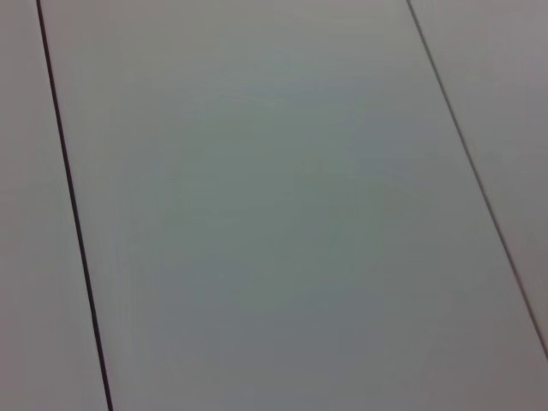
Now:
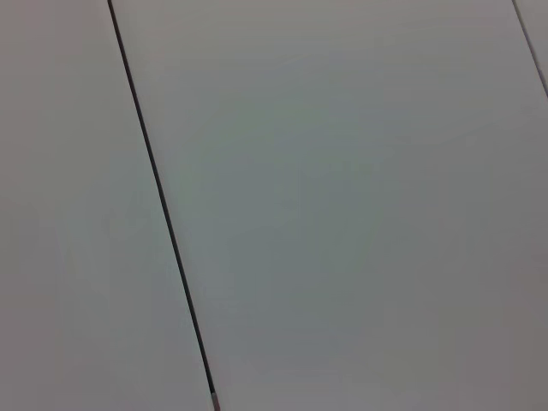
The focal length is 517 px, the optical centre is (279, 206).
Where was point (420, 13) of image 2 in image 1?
[369, 136]
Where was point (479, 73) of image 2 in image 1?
[426, 195]
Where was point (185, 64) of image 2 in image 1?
[131, 179]
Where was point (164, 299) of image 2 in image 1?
out of view
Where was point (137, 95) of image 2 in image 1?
[77, 210]
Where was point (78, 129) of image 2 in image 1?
[9, 246]
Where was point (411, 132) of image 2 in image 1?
[359, 252]
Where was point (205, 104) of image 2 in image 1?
[150, 220]
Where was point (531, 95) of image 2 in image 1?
[476, 218]
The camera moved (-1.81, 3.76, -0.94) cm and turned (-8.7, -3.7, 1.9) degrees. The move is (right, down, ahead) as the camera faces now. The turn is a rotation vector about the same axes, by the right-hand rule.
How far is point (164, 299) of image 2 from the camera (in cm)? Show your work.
In image 1: out of view, so can't triangulate
Depth ≈ 42.2 cm
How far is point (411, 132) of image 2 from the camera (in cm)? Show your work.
In image 1: (359, 252)
Lens distortion: small
Without the rotation = (359, 252) rotated by (8.7, 3.7, -1.9) degrees = (394, 170)
Shift in y = 170 - 132 = 38 px
Pixels from centre = 170 - 206 = -36 px
Depth = (focal length × move down - pixels from centre × move ahead) / shift = (517 × 3.76 - (-36) × (-0.94)) / 38 = (1943.92 - 33.84) / 38 = 1910.08 / 38 = 50.3 cm
